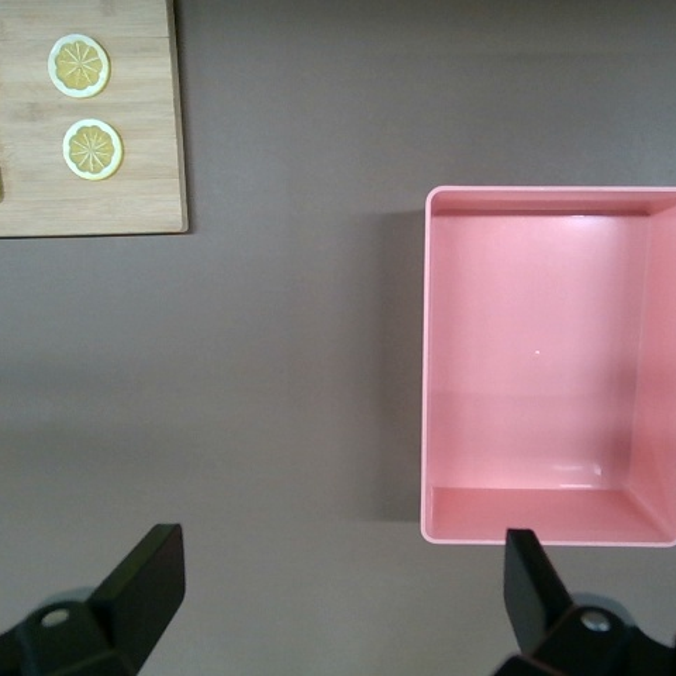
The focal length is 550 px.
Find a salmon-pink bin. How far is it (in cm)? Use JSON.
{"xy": [568, 292], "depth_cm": 56.7}
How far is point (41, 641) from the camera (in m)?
0.097
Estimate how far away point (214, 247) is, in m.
0.568
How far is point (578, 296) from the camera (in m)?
0.567
